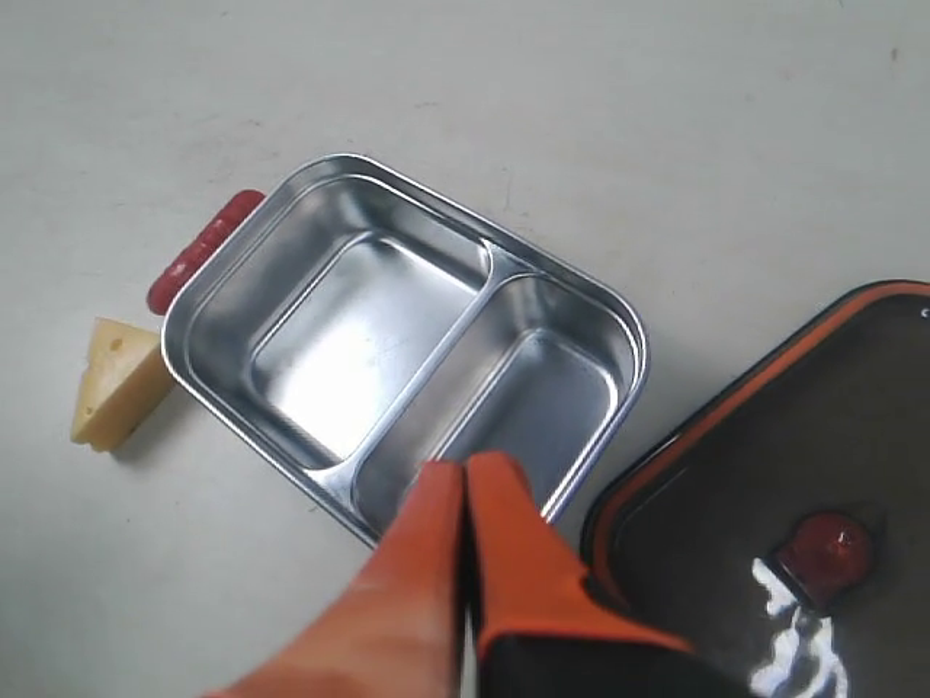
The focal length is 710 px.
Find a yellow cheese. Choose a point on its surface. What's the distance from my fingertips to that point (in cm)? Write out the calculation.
Where the fingertips would meet: at (472, 518), depth: about 12.0 cm
Yellow cheese: at (127, 378), depth: about 40.1 cm
Ahead = object depth - fingertip depth = 40.1 - 12.0 = 28.1 cm
Right of the fingertips: about -18.8 cm
Down from the fingertips: about 0.0 cm
Straight-line distance = sqrt(ahead^2 + right^2 + down^2) = sqrt(28.1^2 + (-18.8)^2 + 0.0^2) = 33.8 cm
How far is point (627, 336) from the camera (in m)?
0.331
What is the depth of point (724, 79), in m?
0.442
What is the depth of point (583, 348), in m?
0.383
